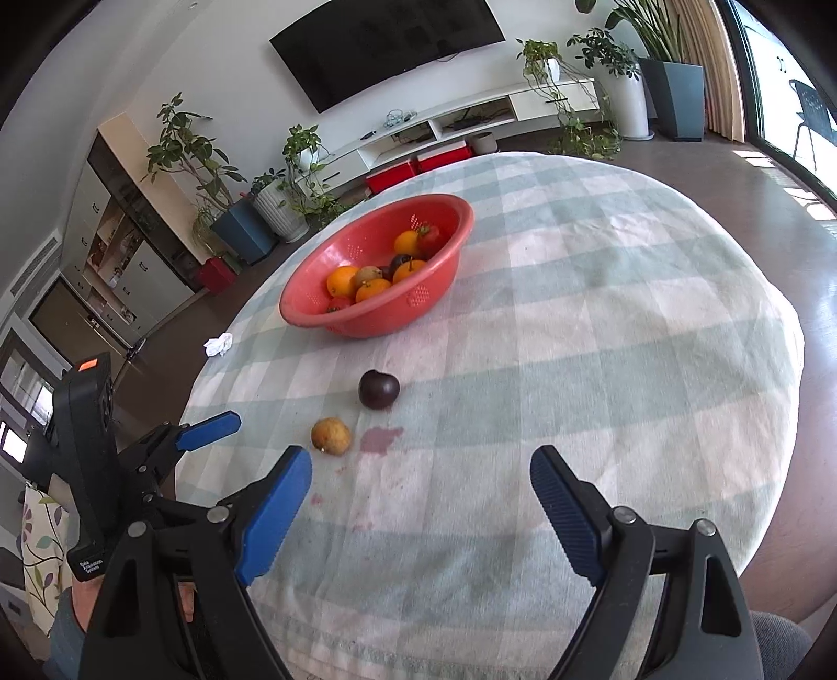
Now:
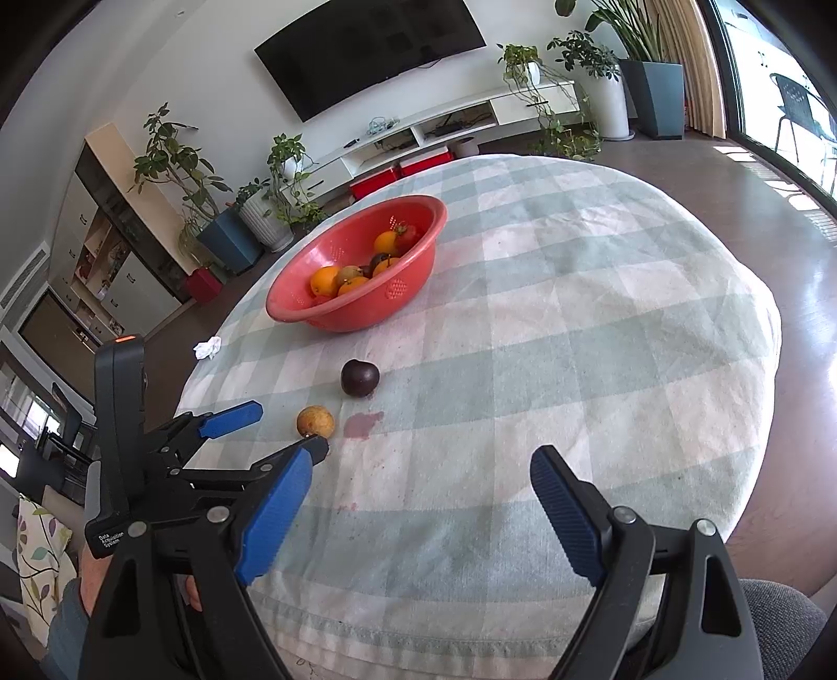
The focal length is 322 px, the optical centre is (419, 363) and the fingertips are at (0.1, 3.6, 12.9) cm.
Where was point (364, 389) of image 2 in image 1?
[383, 402]
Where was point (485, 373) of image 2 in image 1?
[512, 392]
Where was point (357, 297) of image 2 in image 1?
[378, 305]
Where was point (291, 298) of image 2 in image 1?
[305, 299]
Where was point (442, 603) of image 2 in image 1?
[459, 630]
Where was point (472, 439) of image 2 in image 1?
[496, 463]
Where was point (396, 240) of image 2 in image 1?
[418, 241]
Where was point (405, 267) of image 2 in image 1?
[430, 274]
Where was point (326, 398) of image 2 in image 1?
[341, 408]
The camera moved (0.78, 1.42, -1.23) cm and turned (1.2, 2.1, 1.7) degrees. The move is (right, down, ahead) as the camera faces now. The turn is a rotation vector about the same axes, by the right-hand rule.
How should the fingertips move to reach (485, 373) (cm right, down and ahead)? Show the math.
Match in image 1: (512, 392)
Lens distortion: small
Corrected for the turn = (512, 392) rotated by (-1.2, -2.1, -1.7) degrees = (500, 396)
Disparity in y = 396 − 373 = 23 px
Pixels from centre = 396 − 363 = 33 px
Depth = (focal length × move down − pixels from centre × move ahead) ÷ disparity = (322 × 1.42 − 33 × (-1.23)) ÷ 23 = (457.24 − (-40.59)) ÷ 23 = 497.83 ÷ 23 = 21.6 cm
Right of the camera = (x − centre x) × depth ÷ focal length = (485 − 419) × 21.6 ÷ 322 = 4.4 cm
Down from the camera = (y − centre y) × depth ÷ focal length = (373 − 363) × 21.6 ÷ 322 = 0.7 cm
From the fingertips = (right, down, depth) − fingertips = (4.4, 0.7, 21.6) − (0.1, 3.6, 12.9) = (4.3, -2.9, 8.7) cm
Between the fingers? no
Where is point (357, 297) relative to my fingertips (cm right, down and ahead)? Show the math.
Match in image 1: (378, 305)
Lens distortion: too large to triangulate
Estimated depth ≈ 22.3 cm
Right of the camera ≈ -4.4 cm
Down from the camera ≈ -4.7 cm
From the fingertips = (right, down, depth) − fingertips = (-4.4, -4.7, 22.3) − (0.1, 3.6, 12.9) = (-4.5, -8.3, 9.4) cm
Between the fingers? no
